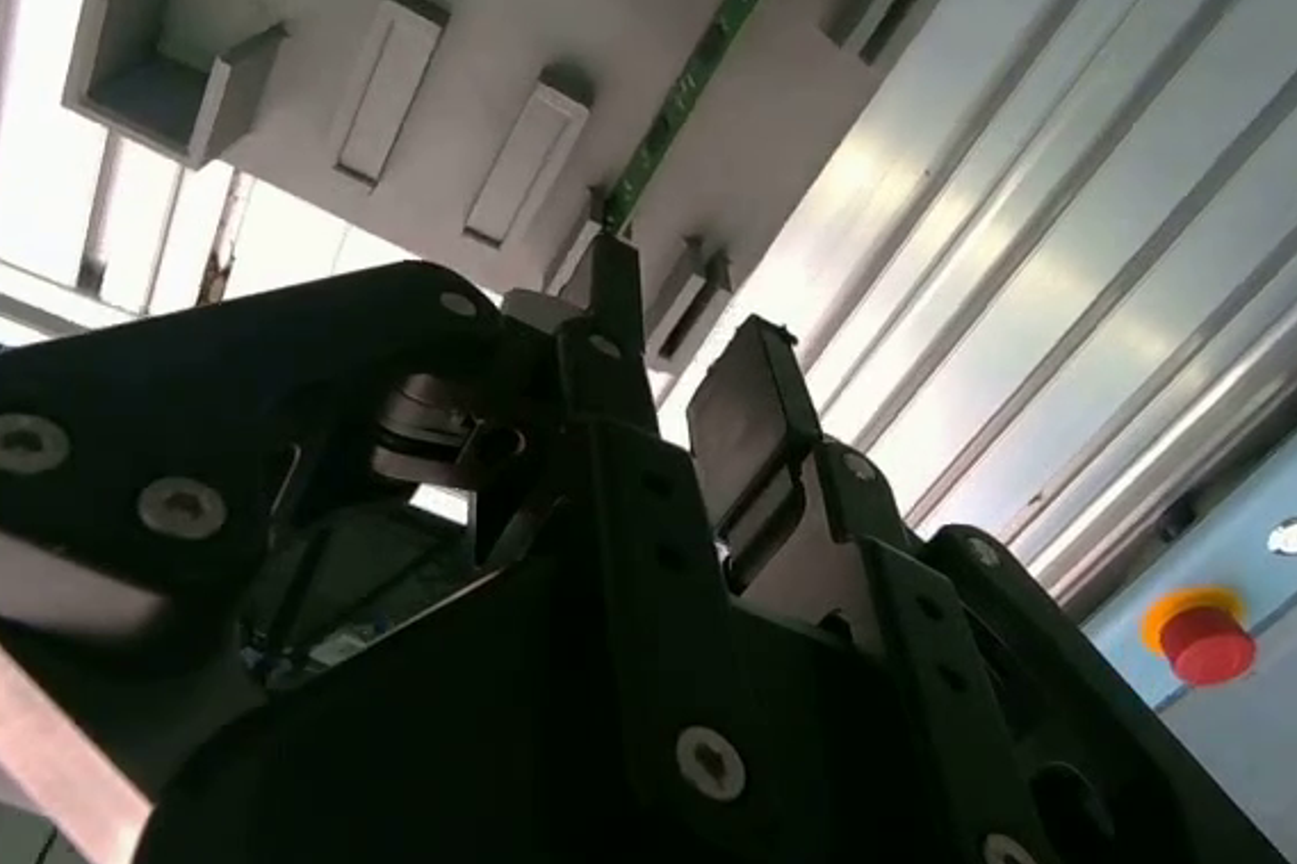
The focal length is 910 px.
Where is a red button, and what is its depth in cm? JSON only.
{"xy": [1206, 646], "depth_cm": 32.4}
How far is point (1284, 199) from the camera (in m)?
0.289
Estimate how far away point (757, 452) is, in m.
0.132
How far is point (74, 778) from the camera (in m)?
0.063
